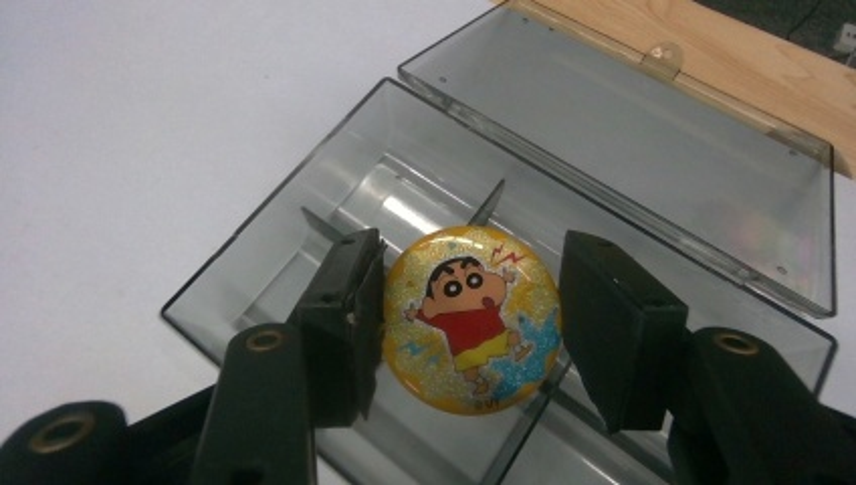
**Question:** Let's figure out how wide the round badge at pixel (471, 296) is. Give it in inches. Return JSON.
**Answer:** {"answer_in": 1.3}

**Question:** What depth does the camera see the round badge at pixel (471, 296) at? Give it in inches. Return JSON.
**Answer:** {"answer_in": 3.4}

